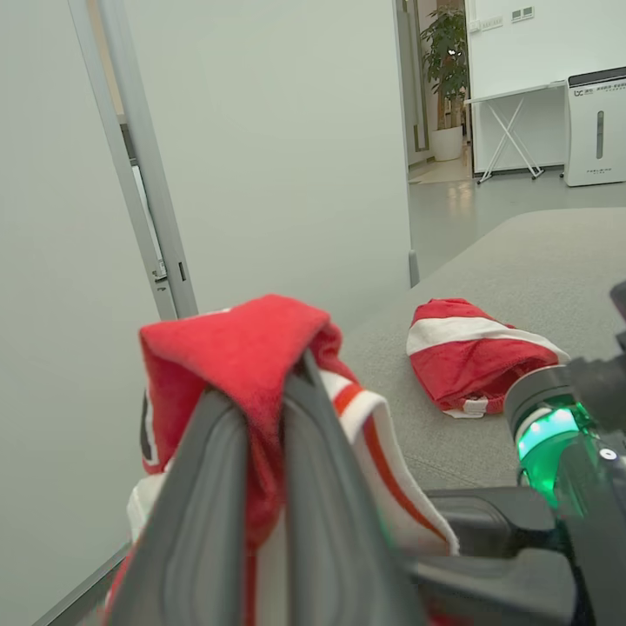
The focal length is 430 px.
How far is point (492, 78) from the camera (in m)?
3.240
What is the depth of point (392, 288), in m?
1.356
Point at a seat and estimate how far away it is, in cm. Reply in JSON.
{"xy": [564, 261], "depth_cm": 73.7}
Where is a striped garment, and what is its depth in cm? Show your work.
Pixel: (469, 353)
Opposite edges: (452, 417), (498, 321)
Span in the image = √((498 - 452)² + (417 - 321)²) = 106 px
True span ≈ 11.3 cm
Distance = focal length · true span / span in the image = 430 · 11.3 / 106 = 45.8 cm
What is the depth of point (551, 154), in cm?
321.9
